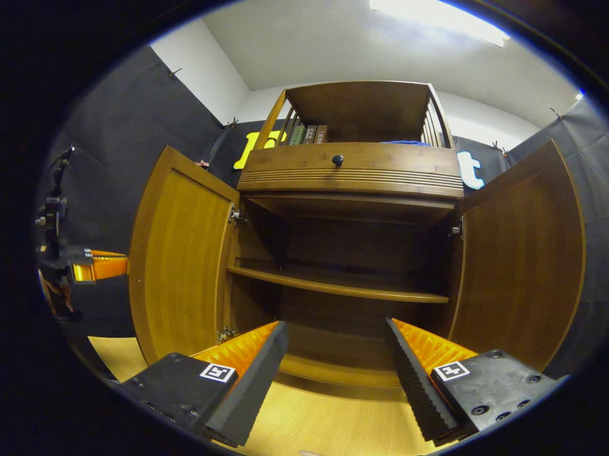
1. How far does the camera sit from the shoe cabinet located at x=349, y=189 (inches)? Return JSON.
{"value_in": 16.8}
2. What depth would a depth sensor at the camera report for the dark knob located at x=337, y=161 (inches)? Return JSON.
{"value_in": 17.1}
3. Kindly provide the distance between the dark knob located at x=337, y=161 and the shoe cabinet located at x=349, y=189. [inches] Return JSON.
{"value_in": 3.2}
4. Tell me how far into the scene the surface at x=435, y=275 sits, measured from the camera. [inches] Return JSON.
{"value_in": 18.3}
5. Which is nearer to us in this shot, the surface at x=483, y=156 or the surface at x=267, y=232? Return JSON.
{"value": "surface at x=267, y=232"}
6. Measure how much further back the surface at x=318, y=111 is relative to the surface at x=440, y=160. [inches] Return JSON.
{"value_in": 17.5}
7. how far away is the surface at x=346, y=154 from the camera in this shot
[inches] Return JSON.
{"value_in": 18.0}
